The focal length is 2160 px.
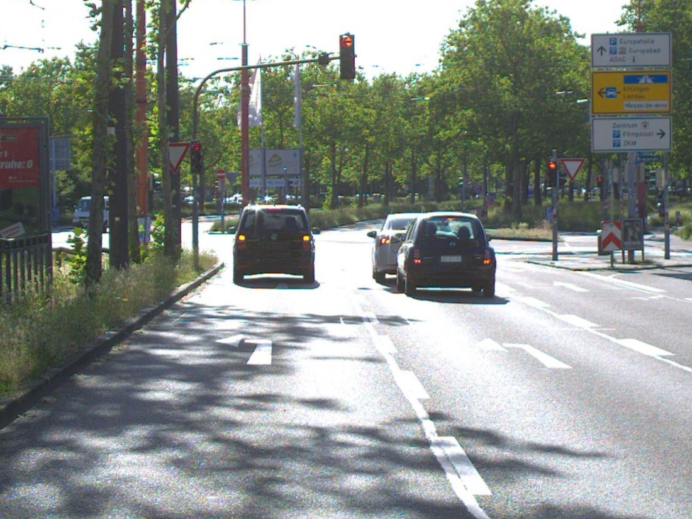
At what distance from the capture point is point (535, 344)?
82.3 feet

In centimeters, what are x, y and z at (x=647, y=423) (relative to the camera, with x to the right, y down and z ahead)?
(223, 120, 1600)

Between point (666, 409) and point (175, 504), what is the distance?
7065 millimetres

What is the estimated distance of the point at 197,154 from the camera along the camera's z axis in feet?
169

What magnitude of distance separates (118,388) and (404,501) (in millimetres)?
7044

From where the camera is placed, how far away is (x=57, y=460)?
42.8 feet

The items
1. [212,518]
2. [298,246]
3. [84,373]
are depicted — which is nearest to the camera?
[212,518]

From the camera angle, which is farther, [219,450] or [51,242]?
[51,242]

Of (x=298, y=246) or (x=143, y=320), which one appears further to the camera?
(x=298, y=246)

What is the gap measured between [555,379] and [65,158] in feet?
43.2

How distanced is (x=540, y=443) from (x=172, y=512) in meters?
4.26

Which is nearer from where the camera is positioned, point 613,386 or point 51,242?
point 613,386

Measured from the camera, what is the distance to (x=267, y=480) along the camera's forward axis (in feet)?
40.5

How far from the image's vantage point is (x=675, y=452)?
14.1m

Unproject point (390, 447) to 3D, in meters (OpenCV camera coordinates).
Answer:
(0.29, 1.24, 14.34)

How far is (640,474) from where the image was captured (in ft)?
42.4

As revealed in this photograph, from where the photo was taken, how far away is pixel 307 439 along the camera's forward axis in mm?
14593

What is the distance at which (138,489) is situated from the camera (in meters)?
11.9

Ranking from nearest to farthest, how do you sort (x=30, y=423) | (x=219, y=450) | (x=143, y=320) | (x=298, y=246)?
(x=219, y=450) < (x=30, y=423) < (x=143, y=320) < (x=298, y=246)

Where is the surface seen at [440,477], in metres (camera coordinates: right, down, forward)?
(0.56, 1.27, 12.68)

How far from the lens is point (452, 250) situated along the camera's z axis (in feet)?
128

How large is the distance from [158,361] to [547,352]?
15.2 ft

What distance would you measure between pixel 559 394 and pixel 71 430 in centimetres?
524
